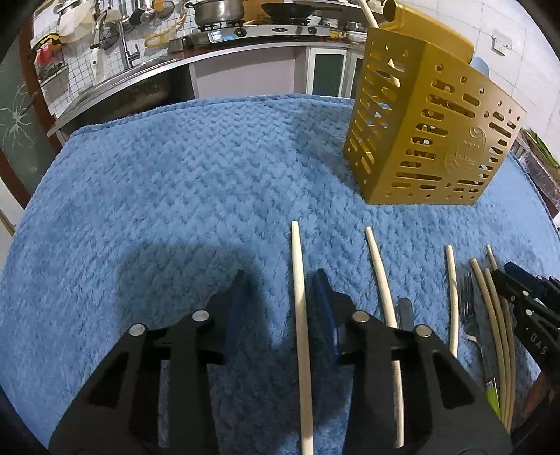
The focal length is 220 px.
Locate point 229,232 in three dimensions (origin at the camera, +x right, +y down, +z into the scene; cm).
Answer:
(-3.4, 0.6, 14.5)

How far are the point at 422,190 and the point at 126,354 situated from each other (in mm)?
212

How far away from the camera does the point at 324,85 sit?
41.84 inches

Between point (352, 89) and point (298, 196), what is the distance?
1.310 m

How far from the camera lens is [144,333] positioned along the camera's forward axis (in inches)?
2.39

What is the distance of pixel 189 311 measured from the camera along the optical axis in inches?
4.41

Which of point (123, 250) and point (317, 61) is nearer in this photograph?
point (123, 250)

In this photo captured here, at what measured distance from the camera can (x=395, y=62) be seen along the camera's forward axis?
0.295ft

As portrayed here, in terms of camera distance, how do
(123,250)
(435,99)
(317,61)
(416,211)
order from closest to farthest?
(435,99), (123,250), (416,211), (317,61)

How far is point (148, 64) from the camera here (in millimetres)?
650

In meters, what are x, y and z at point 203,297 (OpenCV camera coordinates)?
(-0.045, 0.044, 0.118)

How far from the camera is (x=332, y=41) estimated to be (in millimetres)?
854

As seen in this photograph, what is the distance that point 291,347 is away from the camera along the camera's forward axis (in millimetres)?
103

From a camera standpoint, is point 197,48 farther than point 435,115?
Yes

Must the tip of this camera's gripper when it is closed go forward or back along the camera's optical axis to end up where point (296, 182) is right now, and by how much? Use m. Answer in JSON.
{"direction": "forward", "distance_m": 0.042}

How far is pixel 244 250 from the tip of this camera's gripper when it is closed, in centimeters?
2.9

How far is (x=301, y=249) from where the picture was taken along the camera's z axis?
0.453 feet

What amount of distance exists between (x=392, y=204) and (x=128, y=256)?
21.1cm

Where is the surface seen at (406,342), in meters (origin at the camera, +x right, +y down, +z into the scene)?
(0.049, 0.046, 0.063)

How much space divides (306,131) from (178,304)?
0.667 feet

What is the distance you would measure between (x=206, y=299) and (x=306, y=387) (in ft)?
0.248

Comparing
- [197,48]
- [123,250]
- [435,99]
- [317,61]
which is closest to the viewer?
[435,99]

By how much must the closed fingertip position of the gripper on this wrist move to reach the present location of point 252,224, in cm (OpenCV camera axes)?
(-1.8, -3.4, 1.8)

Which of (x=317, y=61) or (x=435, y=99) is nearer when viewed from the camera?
(x=435, y=99)

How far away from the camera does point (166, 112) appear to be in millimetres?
259

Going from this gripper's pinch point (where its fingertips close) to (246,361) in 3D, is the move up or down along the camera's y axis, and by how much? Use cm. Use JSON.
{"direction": "down", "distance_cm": 3.9}

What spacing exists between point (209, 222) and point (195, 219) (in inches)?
0.46
